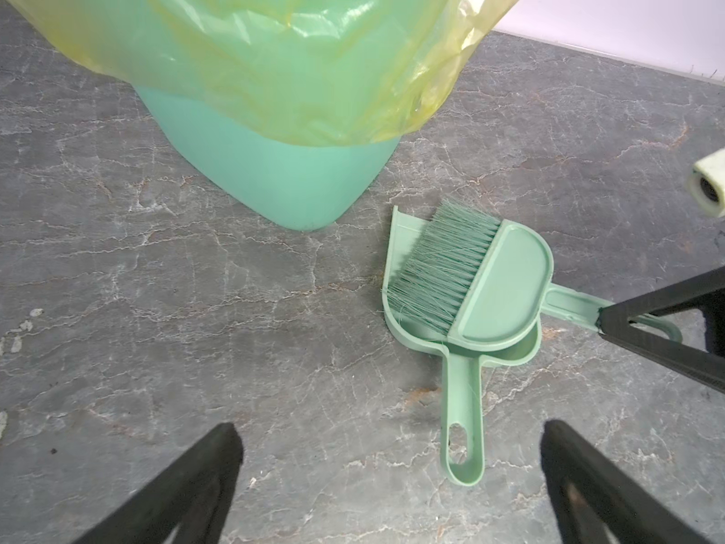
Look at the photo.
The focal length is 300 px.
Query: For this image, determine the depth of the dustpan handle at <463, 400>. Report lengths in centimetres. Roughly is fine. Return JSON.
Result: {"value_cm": 23}
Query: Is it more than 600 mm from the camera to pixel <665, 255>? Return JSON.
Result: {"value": false}
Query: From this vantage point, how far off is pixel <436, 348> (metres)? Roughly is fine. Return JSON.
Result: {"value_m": 0.24}
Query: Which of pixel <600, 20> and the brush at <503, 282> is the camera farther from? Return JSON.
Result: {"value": "pixel <600, 20>"}
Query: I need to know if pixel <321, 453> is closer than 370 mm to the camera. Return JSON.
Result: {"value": true}
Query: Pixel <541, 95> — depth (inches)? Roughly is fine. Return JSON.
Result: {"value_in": 16}
